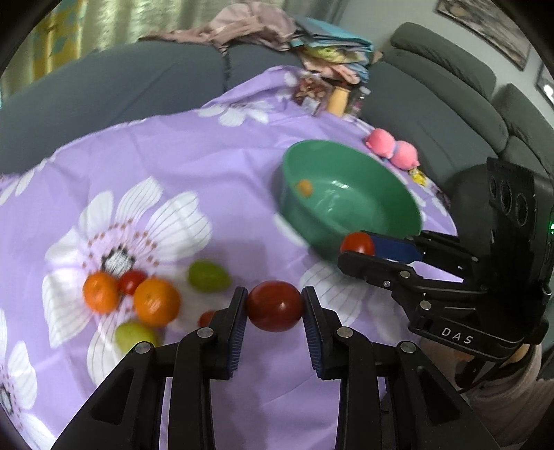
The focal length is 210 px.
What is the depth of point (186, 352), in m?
0.063
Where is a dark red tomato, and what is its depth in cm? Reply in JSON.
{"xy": [275, 306], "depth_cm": 10.1}
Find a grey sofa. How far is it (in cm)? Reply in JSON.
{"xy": [433, 104], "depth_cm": 52.1}
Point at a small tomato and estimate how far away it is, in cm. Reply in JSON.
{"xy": [131, 281], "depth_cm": 16.8}
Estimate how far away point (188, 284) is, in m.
0.202
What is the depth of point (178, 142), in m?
0.334
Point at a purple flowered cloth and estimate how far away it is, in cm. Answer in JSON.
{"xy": [215, 180], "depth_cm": 26.5}
